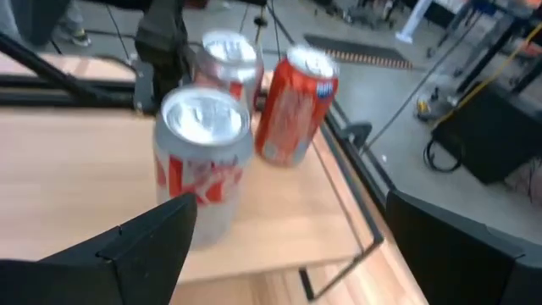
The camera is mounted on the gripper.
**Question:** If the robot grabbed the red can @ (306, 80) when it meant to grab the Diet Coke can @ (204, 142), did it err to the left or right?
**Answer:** right

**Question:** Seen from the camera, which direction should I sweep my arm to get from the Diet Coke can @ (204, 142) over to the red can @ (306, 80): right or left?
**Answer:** right

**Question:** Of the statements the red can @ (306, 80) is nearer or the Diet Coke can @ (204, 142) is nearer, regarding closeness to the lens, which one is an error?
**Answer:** the red can is nearer

